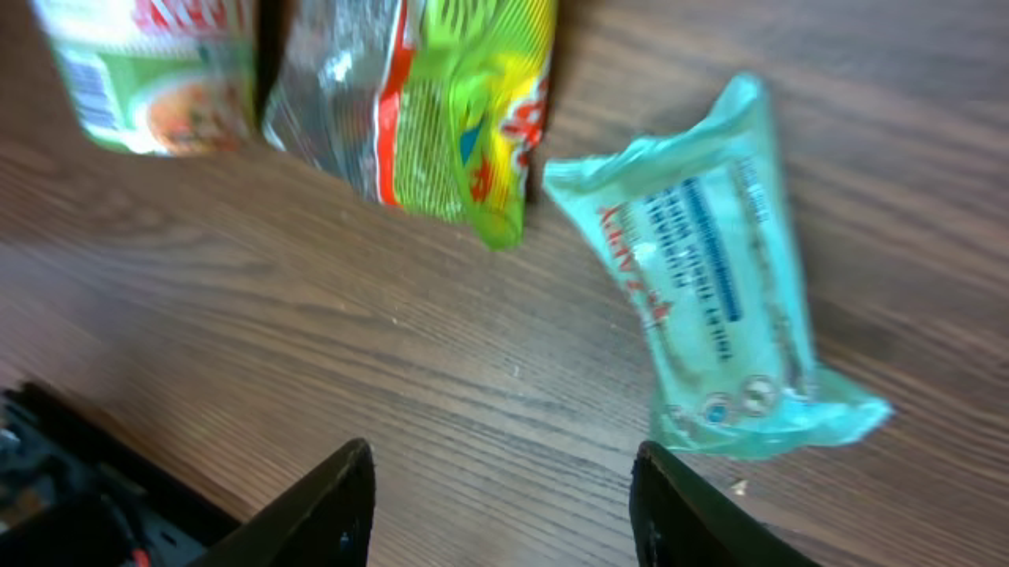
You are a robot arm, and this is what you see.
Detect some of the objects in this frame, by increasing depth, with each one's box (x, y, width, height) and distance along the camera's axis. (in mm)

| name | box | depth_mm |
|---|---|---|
| light blue plastic packet | [544, 74, 347, 384] | 163 |
| instant noodle cup | [33, 0, 222, 156] | 205 |

